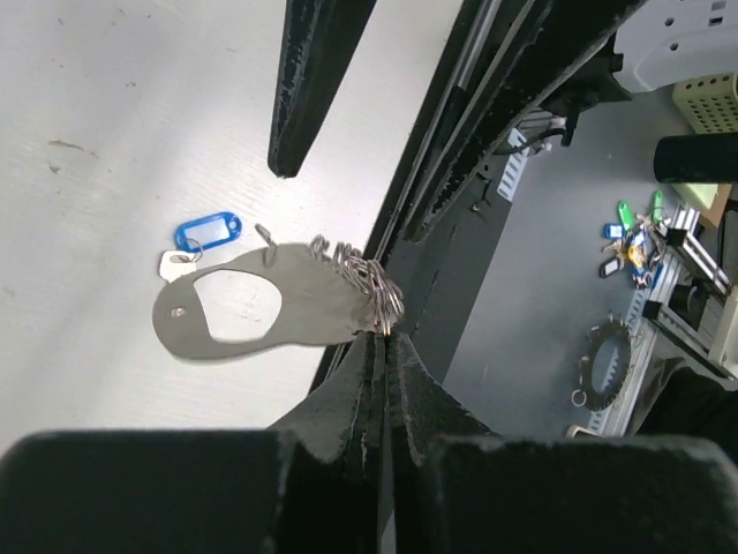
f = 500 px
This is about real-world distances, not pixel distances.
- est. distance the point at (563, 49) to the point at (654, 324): 82.4 centimeters
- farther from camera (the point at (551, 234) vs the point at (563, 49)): The point at (551, 234)
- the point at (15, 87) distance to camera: 30.0 centimeters
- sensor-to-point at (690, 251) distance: 80.1 centimeters
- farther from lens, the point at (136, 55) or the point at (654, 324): The point at (654, 324)
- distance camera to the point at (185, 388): 38.1 centimeters
